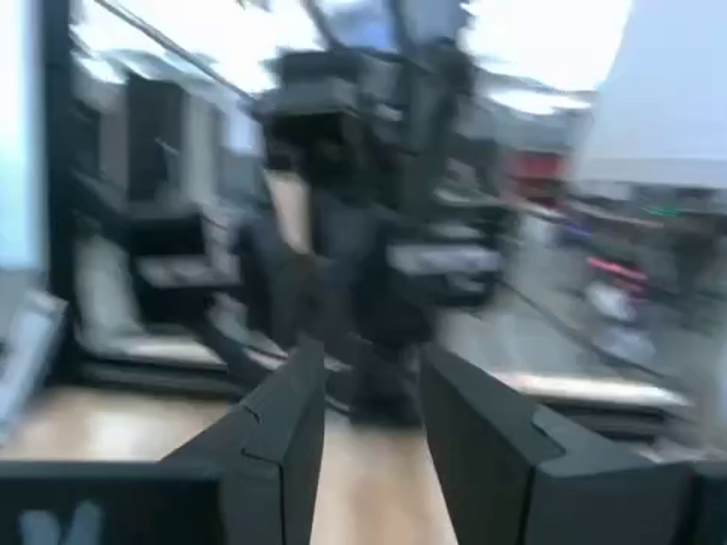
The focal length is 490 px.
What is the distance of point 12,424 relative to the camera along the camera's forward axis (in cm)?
43.9

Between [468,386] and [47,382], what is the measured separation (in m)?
0.568

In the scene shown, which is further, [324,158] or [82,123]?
[82,123]

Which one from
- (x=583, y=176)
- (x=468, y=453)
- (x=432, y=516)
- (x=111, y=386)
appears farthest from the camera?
(x=111, y=386)

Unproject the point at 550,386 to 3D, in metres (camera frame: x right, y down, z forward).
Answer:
(0.250, 0.154, 0.679)

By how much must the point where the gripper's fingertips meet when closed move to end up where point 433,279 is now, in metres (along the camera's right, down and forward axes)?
(0.032, -0.015, 0.135)

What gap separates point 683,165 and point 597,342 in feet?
10.817

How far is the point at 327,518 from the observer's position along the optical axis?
1.257 feet

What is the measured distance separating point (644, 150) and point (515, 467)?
282mm

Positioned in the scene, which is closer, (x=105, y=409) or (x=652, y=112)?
(x=652, y=112)

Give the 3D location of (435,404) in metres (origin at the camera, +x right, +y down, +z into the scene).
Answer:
(0.013, 0.025, 0.093)

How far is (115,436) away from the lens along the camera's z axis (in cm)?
44.6

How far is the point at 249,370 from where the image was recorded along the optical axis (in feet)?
1.738

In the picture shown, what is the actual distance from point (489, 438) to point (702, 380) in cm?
37.4

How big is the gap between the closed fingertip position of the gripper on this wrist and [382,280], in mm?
125

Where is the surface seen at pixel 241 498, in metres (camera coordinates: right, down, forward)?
(-0.010, 0.019, 0.039)

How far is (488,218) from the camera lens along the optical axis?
24.5 centimetres

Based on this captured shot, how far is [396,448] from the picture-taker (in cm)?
49.2

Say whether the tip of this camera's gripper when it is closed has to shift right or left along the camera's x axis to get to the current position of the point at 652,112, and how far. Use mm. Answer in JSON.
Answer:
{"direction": "right", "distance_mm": 162}

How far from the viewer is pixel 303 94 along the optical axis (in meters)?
0.235

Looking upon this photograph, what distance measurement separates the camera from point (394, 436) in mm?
514

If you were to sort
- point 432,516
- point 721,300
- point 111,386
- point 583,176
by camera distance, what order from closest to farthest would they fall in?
point 583,176 → point 721,300 → point 432,516 → point 111,386

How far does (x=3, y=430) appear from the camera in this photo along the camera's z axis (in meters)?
0.429

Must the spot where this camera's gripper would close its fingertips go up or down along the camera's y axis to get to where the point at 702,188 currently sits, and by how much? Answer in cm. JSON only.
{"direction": "up", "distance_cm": 6.2}

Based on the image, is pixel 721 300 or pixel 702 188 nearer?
pixel 702 188

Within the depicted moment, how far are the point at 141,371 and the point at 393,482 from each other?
0.312 meters

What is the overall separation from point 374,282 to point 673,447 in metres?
0.501
